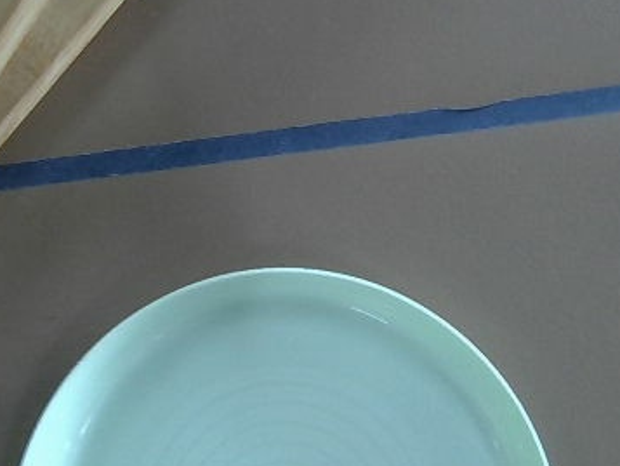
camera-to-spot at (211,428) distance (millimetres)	293
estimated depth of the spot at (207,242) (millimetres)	302
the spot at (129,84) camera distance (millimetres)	305
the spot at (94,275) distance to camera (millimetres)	302
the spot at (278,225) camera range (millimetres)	302
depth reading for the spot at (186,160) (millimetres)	303
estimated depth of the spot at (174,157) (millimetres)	304
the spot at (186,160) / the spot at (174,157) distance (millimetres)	5
